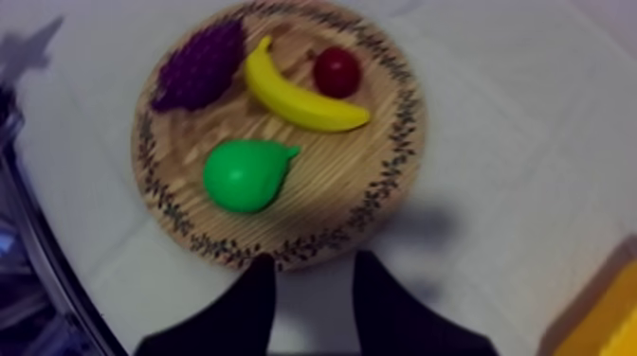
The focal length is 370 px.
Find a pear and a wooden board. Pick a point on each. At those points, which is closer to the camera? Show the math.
Pear: pixel (246, 163), depth ≈ 29.1 cm
Wooden board: pixel (354, 166), depth ≈ 33.6 cm
Depths: 29.1 < 33.6
Answer: pear
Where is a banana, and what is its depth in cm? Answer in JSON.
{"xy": [315, 112], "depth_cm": 31.9}
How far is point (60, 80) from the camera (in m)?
0.389
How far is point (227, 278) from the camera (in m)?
0.322
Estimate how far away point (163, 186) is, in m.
0.338
